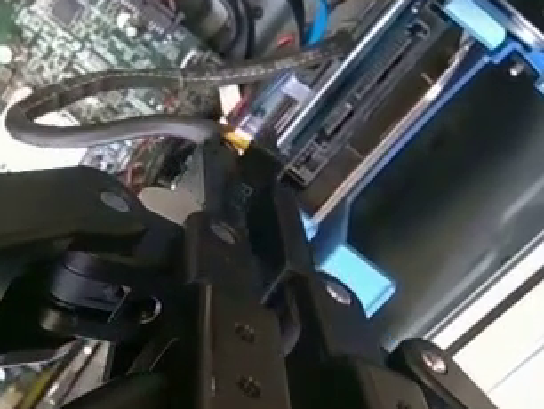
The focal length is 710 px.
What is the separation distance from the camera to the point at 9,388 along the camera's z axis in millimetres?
396

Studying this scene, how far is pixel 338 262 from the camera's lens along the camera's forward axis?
0.675 feet

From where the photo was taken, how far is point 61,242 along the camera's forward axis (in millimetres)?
102

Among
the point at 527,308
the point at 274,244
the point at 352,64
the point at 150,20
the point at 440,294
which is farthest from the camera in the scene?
the point at 527,308

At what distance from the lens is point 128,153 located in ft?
1.031

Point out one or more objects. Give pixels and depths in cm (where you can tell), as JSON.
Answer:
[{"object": "black wire", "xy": [118, 130]}, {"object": "disk", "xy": [372, 107], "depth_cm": 19.5}]

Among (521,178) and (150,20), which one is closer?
(521,178)

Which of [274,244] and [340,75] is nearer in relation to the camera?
[274,244]

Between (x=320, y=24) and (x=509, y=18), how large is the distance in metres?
0.067

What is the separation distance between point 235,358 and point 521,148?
0.607 ft

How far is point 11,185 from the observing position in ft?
0.330

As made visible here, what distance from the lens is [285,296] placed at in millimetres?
127

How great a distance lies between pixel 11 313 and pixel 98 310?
1.3cm

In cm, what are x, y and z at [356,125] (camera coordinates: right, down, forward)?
(2.3, -2.2, 19.6)

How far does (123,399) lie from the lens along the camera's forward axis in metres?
0.082

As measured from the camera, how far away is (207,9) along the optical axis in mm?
323

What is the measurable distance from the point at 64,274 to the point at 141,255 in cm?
1.3

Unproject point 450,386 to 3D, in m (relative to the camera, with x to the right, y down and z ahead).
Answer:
(0.028, 0.029, 0.114)
